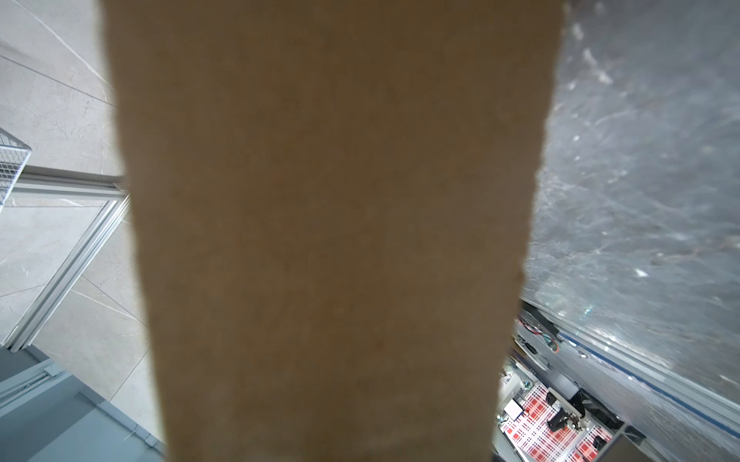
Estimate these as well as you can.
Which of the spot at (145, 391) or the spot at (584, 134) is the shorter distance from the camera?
spot at (584, 134)
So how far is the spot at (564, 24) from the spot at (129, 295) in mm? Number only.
974
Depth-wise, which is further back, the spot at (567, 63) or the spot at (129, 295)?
spot at (129, 295)
